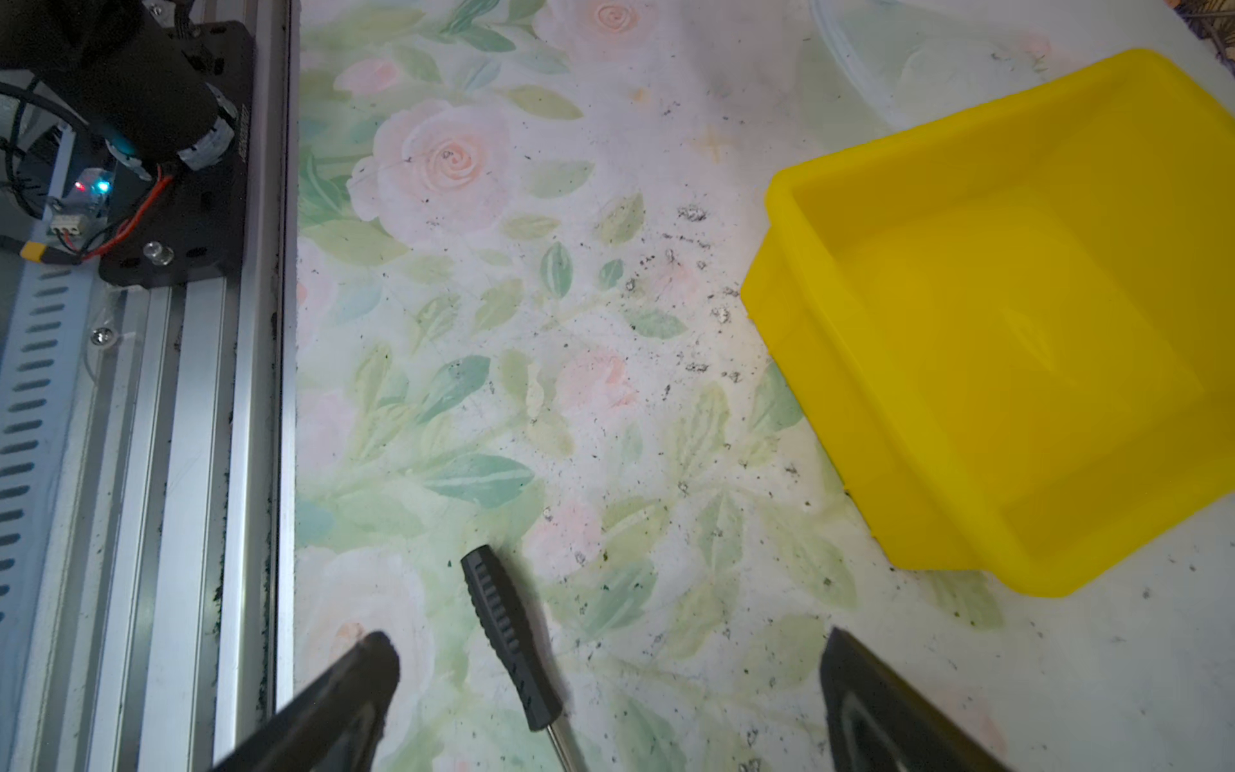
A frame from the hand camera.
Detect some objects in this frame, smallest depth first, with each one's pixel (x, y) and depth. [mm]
- black screwdriver: [499, 609]; 184 mm
- clear plastic container: [916, 62]; 330 mm

